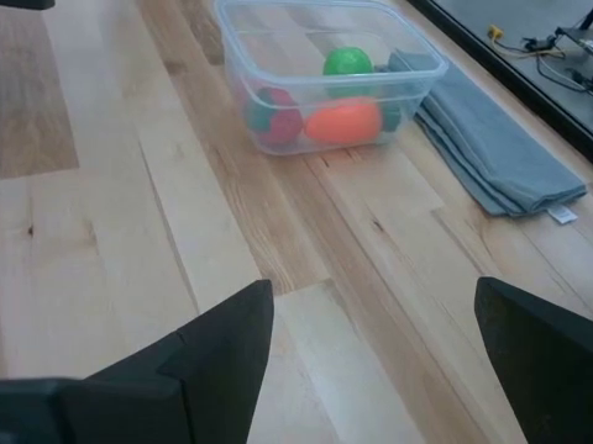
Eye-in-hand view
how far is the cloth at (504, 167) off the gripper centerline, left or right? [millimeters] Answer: 150 mm right
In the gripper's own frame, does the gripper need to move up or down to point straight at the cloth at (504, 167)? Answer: down
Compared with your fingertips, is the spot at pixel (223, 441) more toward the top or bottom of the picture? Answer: bottom
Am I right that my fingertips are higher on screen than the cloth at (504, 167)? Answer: no
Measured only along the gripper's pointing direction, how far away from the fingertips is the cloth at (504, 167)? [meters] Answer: roughly 0.288 m
